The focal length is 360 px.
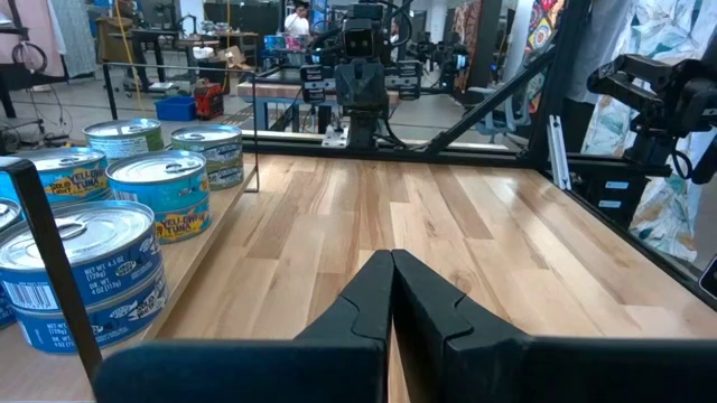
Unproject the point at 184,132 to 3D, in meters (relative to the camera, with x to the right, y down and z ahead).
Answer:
(-0.223, -0.092, 0.457)

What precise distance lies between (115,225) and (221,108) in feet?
16.62

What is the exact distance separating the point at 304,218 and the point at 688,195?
292.7 cm

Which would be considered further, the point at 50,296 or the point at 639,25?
the point at 639,25

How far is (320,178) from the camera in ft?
2.09

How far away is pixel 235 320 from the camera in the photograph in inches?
12.50

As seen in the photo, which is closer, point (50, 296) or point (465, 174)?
point (50, 296)

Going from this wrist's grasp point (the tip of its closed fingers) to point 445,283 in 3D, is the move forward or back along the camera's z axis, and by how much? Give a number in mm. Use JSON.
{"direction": "back", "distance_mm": 29}

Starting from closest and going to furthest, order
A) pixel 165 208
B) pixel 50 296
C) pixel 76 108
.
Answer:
1. pixel 50 296
2. pixel 165 208
3. pixel 76 108

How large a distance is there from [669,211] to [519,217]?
2.77 meters

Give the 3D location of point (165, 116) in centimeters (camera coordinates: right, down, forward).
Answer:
(-245.2, -110.9, 451.7)

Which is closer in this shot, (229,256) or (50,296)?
(50,296)

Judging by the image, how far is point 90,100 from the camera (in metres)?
4.61

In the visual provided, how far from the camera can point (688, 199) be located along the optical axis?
237.8 centimetres

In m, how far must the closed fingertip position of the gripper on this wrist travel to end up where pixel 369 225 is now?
0.38

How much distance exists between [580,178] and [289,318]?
70.3 cm

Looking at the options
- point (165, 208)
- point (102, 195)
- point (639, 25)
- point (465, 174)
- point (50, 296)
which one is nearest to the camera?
point (50, 296)

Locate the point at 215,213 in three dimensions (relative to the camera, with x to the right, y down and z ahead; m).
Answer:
(-0.161, 0.009, 0.402)

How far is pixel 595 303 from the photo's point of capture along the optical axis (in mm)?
361

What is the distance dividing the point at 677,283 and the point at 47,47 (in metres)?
5.36

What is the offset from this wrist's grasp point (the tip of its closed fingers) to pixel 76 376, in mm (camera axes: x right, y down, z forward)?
(-172, 79, 95)

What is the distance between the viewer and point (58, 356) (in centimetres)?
21.5

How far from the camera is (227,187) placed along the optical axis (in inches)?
18.23

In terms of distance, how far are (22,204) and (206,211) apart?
8.80 inches

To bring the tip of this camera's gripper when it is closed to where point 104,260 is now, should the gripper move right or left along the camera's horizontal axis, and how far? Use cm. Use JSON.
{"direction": "left", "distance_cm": 15.8}

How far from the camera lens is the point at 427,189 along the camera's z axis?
618 mm

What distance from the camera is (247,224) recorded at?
47.5 centimetres
